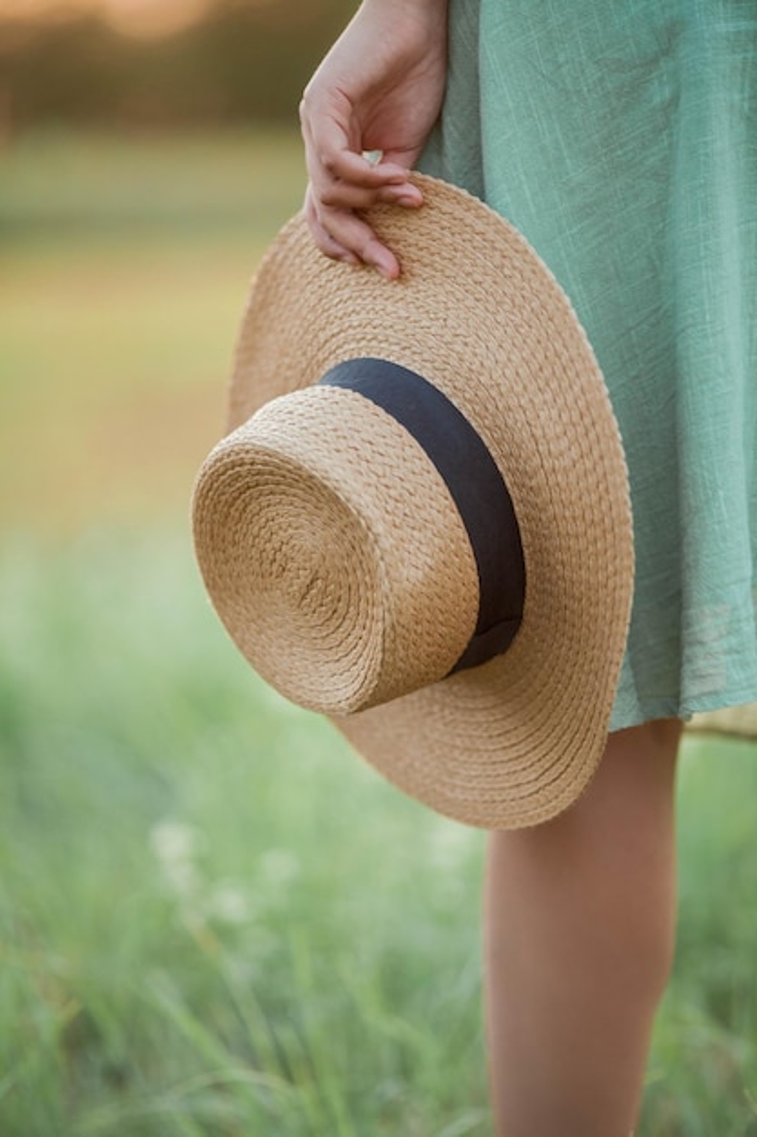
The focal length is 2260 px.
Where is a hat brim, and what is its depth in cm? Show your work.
Location: (540, 458)
Opposite edges: (414, 175), (556, 812)
Size in pixels = √((556 − 414)² + (812 − 175)²) = 653 px
Actual size ≈ 34.7 cm
Distance from the camera = focal length × actual size / size in pixels = 2260 × 34.7 / 653 = 120.1 cm
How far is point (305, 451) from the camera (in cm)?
116.1
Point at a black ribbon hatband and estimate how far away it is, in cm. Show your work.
Location: (463, 489)
Opposite edges: (387, 362), (518, 627)
Size in pixels = √((518 − 387)² + (627 − 362)²) = 296 px
Actual size ≈ 15.4 cm
Distance from the camera = focal length × actual size / size in pixels = 2260 × 15.4 / 296 = 117.6 cm
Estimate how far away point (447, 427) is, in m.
1.178
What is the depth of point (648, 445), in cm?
120.0
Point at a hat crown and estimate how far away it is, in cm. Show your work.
Location: (336, 553)
Opposite edges: (267, 404), (402, 694)
Size in pixels = √((402 − 267)² + (694 − 404)²) = 320 px
Actual size ≈ 16.8 cm
Distance from the camera = focal length × actual size / size in pixels = 2260 × 16.8 / 320 = 118.7 cm
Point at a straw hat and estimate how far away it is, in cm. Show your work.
Location: (427, 509)
Opposite edges: (373, 215), (492, 825)
Size in pixels = √((492 − 373)² + (825 − 215)²) = 621 px
Actual size ≈ 32.8 cm
Distance from the camera = focal length × actual size / size in pixels = 2260 × 32.8 / 621 = 119.4 cm
